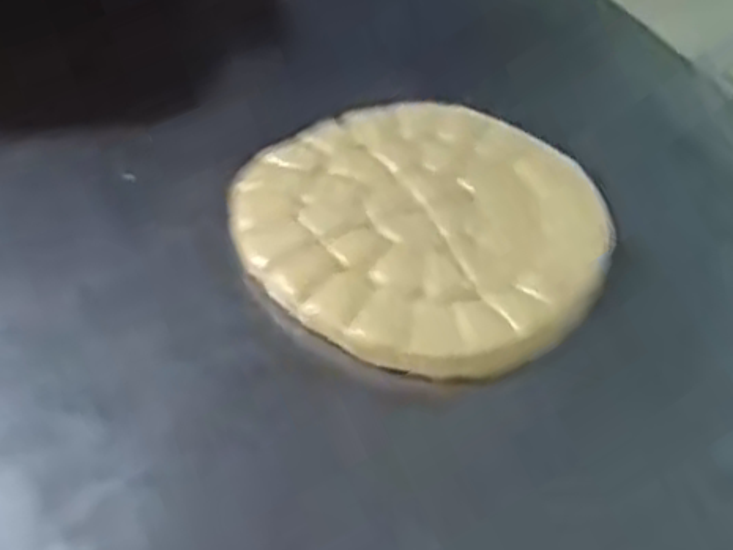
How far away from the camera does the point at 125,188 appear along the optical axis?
882 mm

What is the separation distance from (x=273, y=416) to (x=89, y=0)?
69.5 cm

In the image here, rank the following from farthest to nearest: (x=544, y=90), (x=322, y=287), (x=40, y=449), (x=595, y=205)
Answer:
(x=544, y=90) → (x=595, y=205) → (x=322, y=287) → (x=40, y=449)

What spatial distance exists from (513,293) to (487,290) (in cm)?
2.0

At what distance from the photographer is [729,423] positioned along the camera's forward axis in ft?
2.567

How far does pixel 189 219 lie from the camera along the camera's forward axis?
34.12 inches

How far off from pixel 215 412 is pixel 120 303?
0.413 ft

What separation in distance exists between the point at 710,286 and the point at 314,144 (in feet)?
1.244

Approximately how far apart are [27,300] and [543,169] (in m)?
0.443

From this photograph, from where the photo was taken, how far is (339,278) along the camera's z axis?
0.798 m

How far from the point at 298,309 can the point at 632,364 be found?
0.861 feet

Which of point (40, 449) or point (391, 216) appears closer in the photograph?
point (40, 449)

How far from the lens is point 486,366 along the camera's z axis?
0.773 metres

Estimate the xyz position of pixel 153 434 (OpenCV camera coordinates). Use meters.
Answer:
(-0.145, 0.109, 0.719)

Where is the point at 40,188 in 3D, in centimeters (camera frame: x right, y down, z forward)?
(-27.2, -7.3, 87.6)

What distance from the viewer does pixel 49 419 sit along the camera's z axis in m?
0.725

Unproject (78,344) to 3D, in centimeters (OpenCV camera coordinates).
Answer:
(-21.0, 5.0, 76.9)

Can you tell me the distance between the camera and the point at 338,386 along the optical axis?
751mm

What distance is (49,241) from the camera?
0.835 metres

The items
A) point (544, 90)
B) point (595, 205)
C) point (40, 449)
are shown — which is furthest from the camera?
point (544, 90)

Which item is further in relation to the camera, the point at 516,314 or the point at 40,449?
the point at 516,314

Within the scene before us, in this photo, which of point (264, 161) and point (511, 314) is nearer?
point (511, 314)

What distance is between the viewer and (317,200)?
0.853 m
